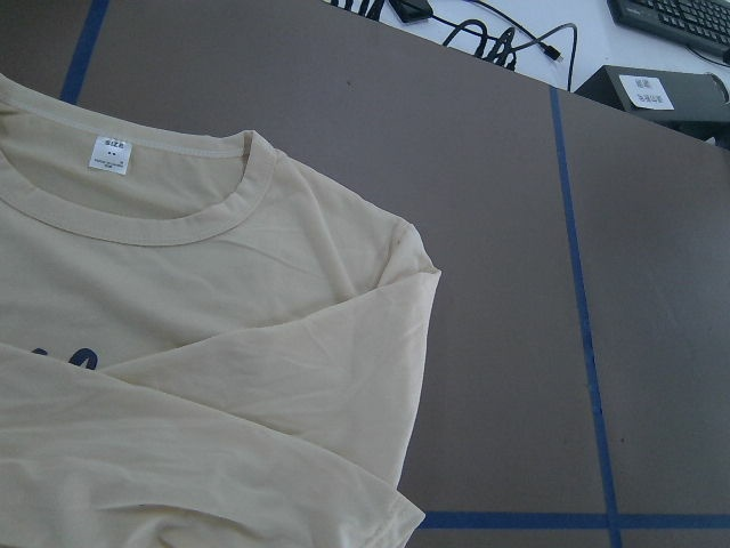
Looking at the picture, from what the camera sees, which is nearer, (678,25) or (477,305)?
(477,305)

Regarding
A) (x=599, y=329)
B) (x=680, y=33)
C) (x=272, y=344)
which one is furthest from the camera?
(x=680, y=33)

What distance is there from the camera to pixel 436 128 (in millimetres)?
450

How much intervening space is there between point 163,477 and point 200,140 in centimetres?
21.3

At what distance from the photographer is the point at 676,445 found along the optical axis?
1.393 feet

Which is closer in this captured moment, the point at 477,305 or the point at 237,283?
the point at 237,283

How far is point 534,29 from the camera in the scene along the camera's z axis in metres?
0.743

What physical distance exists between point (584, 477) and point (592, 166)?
291 millimetres

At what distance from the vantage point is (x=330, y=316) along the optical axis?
0.342 metres

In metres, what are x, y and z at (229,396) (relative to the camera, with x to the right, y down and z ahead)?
(-0.077, 0.068, 0.302)

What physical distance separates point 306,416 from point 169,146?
0.640 ft

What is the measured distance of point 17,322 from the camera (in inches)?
10.87

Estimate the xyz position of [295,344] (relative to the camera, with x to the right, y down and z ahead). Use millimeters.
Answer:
(-43, 41, 326)

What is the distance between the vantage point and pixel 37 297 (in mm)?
283

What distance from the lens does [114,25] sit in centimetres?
36.4

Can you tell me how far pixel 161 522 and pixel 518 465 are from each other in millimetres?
228

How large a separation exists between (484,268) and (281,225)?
16.2 centimetres

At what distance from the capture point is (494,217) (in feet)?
1.438

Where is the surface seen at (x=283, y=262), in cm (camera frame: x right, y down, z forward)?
(-5.4, -1.0, 34.8)

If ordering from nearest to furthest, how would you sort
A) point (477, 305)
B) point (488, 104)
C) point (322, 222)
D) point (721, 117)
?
point (322, 222), point (477, 305), point (488, 104), point (721, 117)

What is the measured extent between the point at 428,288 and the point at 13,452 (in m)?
0.250

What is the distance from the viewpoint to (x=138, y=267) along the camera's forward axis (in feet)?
1.018

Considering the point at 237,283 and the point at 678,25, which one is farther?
the point at 678,25
